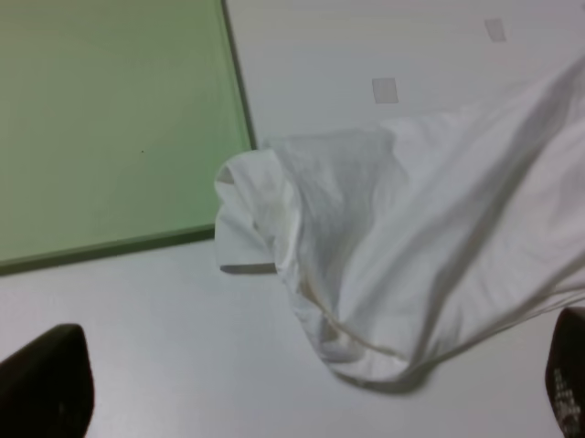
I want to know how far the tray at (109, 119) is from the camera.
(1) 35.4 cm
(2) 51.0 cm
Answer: (1)
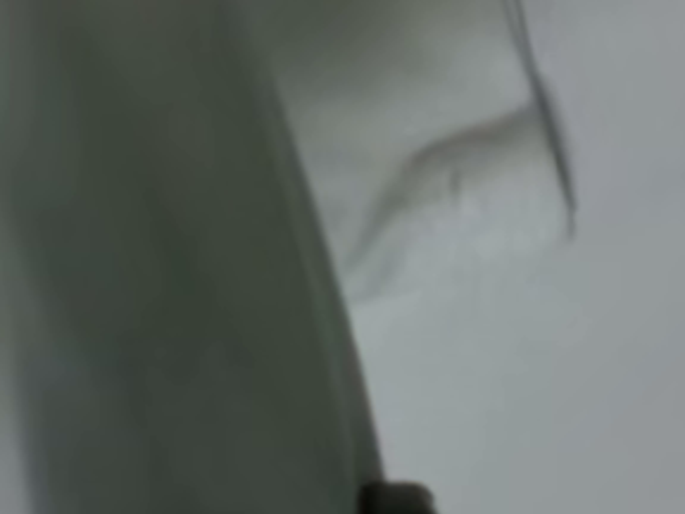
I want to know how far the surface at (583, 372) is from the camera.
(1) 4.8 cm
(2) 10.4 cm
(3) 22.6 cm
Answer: (3)
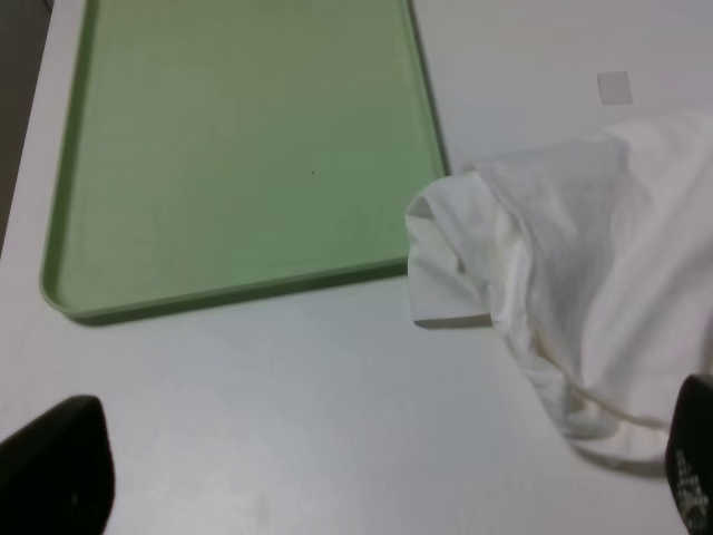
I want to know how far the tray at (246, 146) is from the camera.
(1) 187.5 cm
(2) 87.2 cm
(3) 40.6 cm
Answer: (3)
